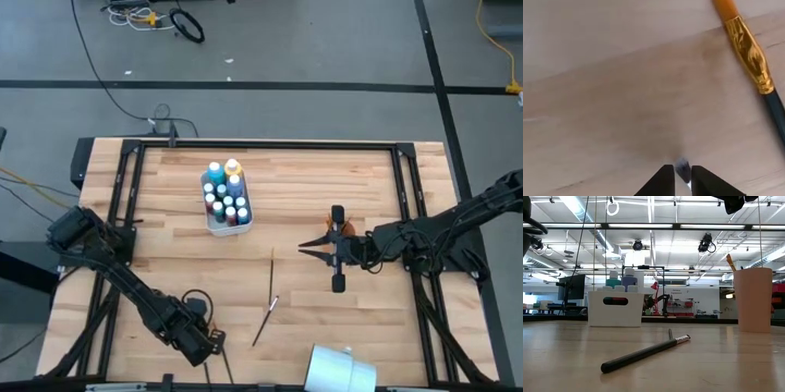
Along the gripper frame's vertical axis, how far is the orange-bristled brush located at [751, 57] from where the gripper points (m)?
up: 0.051 meters

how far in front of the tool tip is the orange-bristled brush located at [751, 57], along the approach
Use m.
0.007 meters

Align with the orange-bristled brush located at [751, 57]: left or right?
right

